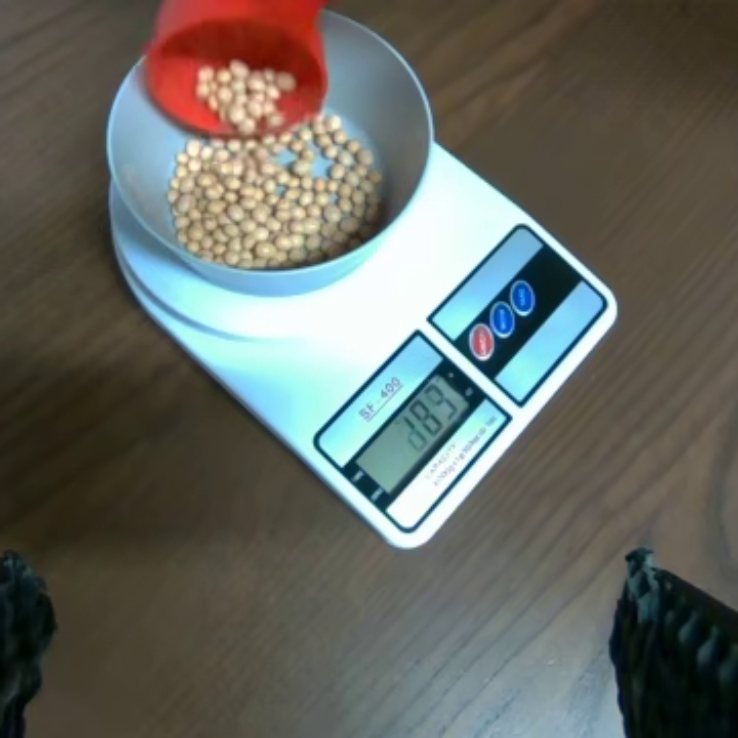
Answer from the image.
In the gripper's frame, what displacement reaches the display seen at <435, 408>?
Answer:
It's 0.042 metres right, 0.066 metres down and 0.174 metres forward in the gripper's frame.
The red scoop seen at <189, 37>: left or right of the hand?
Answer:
Left, I think.
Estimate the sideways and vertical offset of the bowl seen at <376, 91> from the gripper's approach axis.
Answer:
The alignment correction needed for the bowl seen at <376, 91> in the gripper frame is 0.016 metres right and 0.055 metres up.
